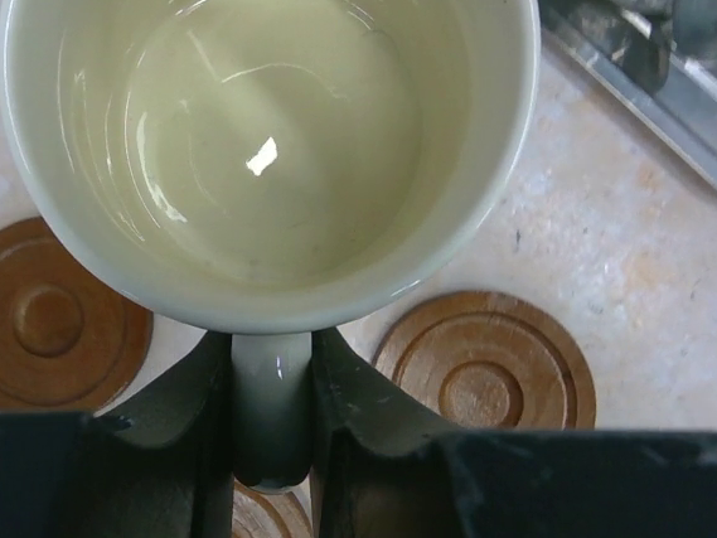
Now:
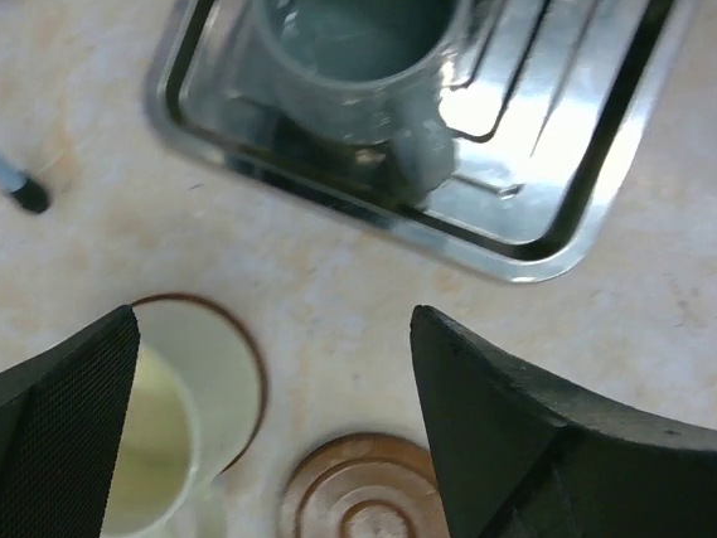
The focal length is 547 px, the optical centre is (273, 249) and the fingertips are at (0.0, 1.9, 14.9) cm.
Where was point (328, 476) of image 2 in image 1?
[453, 322]
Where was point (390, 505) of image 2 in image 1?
[502, 371]
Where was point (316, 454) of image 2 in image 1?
[447, 298]
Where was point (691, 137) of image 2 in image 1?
out of view
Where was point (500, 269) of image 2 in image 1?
out of view
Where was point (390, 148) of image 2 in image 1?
[674, 12]
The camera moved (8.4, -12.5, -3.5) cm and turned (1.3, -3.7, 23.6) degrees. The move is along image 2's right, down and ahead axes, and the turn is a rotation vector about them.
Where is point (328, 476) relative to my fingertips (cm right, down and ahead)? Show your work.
In image 1: (453, 322)
Lens distortion: small
With the camera's turn undone = (453, 322) rotated by (-1.3, 3.7, -23.6) degrees = (510, 249)
Shift in y = 249 - 476 = -227 px
Pixels from centre = 249 - 249 = 0 px
Depth = (focal length * move down - pixels from centre * move ahead) / shift = (547 * (-12.5) - 0 * (-3.5)) / (-227) = (-6837.5 - 0) / (-227) = -6837.5 / (-227) = 30.1 cm
Right of the camera = (x - centre x) * depth / focal length = (328 - 273) * 30.1 / 547 = 3.0 cm
Down from the camera = (y - centre y) * depth / focal length = (476 - 249) * 30.1 / 547 = 12.5 cm
From the fingertips = (right, down, depth) - fingertips = (3.0, 12.5, 30.1) - (0.0, 1.9, 14.9) = (3.0, 10.6, 15.2) cm
Between the fingers? no
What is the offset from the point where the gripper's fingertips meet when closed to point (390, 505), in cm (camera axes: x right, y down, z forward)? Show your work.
In image 1: (502, 371)
Lens distortion: small
With the camera's turn undone = (502, 371) rotated by (-1.3, 3.7, -23.6) degrees = (578, 275)
Shift in y = 275 - 505 = -230 px
Pixels from centre = 275 - 249 = 26 px
Depth = (focal length * move down - pixels from centre * move ahead) / shift = (547 * (-12.5) - 26 * (-3.5)) / (-230) = (-6837.5 - (-91)) / (-230) = -6746.5 / (-230) = 29.3 cm
Right of the camera ≈ 6.3 cm
Down from the camera ≈ 13.9 cm
From the fingertips = (right, down, depth) - fingertips = (6.3, 13.9, 29.3) - (0.0, 1.9, 14.9) = (6.3, 12.0, 14.4) cm
Between the fingers? no
